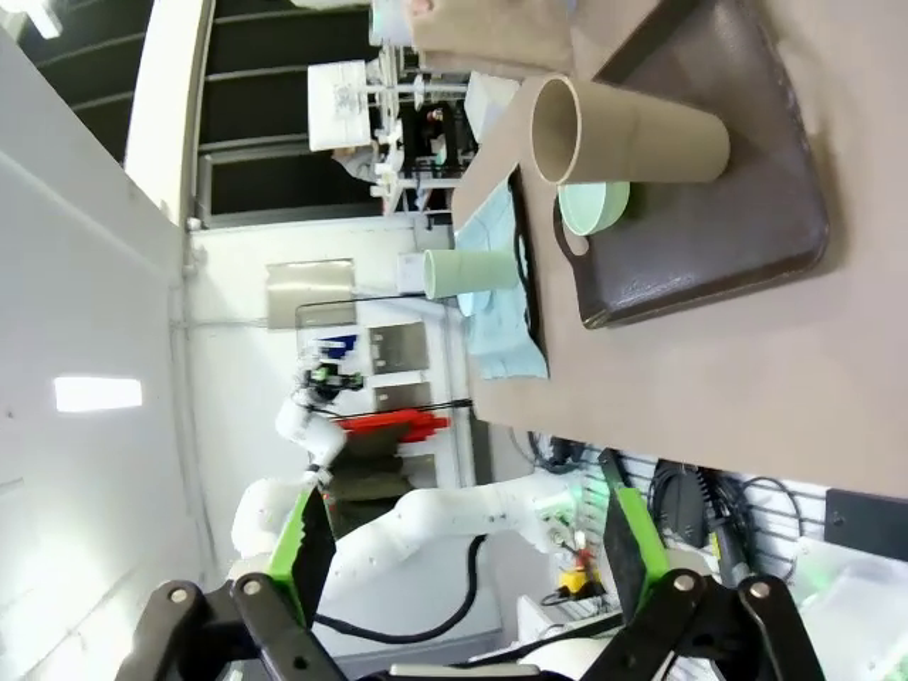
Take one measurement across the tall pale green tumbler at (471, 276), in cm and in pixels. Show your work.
True span ~ 6.8 cm
Edge pixels: (471, 251), (471, 291)
Span in pixels = 291 - 251 = 40 px
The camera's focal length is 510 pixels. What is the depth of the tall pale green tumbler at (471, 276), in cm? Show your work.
Depth = focal length * true span / span in pixels = 510 * 6.8 / 40 = 86.7 cm
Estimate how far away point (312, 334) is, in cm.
431.7
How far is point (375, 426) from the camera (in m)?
4.19
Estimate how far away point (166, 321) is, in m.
3.60
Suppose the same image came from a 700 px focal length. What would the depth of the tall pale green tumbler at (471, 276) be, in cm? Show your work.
Depth = focal length * true span / span in pixels = 700 * 6.8 / 40 = 119.0 cm
